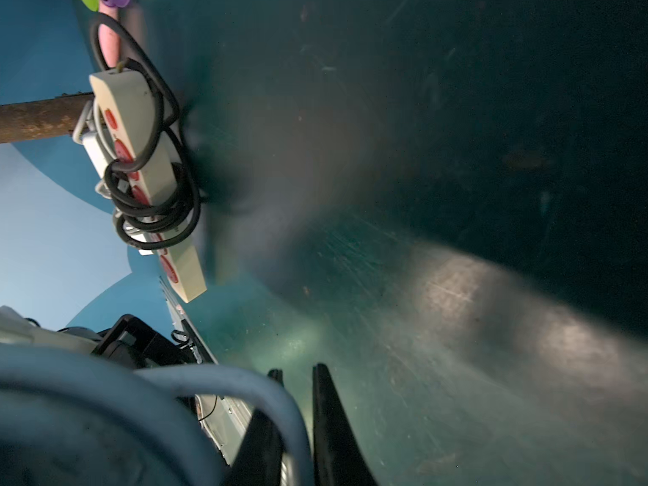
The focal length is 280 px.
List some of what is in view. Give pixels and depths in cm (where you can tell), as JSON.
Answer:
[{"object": "cord", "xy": [277, 400]}, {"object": "beige strip", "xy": [159, 179], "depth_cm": 25.3}]

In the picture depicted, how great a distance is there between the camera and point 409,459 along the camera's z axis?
163mm

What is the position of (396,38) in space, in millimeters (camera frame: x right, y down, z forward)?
(22, -60, 89)

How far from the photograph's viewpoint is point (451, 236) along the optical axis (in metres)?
0.10

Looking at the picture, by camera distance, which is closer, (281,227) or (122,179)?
(281,227)

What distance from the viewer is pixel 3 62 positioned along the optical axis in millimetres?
471

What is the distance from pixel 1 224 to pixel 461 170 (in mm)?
852

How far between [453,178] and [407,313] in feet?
0.19

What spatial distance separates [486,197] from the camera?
8.9 centimetres

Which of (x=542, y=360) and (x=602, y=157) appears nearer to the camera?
(x=602, y=157)

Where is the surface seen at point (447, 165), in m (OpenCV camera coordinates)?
(0.038, -0.023, 0.093)

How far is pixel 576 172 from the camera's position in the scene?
2.88 inches

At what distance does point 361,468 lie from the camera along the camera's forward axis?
0.07 meters

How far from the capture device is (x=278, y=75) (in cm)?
13.2

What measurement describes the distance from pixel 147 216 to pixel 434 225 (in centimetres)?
25.6

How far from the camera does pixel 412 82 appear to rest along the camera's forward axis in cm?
9.1

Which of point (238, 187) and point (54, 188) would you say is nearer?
point (238, 187)

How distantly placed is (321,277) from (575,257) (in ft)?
0.35
